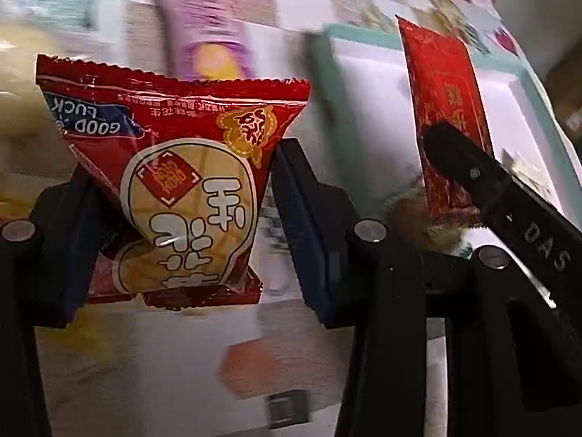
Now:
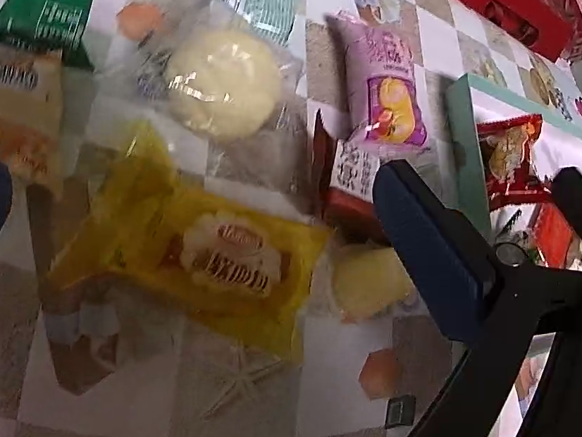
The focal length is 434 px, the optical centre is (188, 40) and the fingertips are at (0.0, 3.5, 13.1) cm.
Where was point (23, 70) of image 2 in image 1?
out of view
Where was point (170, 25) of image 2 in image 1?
out of view
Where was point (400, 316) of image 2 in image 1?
[267, 302]
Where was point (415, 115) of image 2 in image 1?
[243, 78]
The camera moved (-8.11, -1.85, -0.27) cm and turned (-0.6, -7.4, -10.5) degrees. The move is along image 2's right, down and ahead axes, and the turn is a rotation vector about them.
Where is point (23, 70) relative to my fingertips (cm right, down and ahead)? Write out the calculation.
Match in image 1: out of view, so can't triangulate
Depth by eye ≈ 16.3 cm
Right of the camera ≈ -6.5 cm
Down from the camera ≈ 1.2 cm
From the fingertips = (right, down, depth) - fingertips = (-6.5, 1.2, 16.3) - (0.0, 3.5, 13.1) = (-6.5, -2.3, 3.2) cm
Is that point where the fingertips would close? no
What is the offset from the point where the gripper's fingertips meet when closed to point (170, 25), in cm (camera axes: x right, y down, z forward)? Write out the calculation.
Match in image 1: out of view, so can't triangulate
Depth by eye ≈ 21.4 cm
Right of the camera = (x - centre x) · depth / focal length = (170 - 188) · 21.4 / 434 = -0.9 cm
Down from the camera = (y - centre y) · depth / focal length = (25 - 40) · 21.4 / 434 = -0.7 cm
From the fingertips = (right, down, depth) - fingertips = (-0.9, -0.7, 21.4) - (0.0, 3.5, 13.1) = (-0.9, -4.2, 8.3) cm
Is that point where the fingertips would close? no
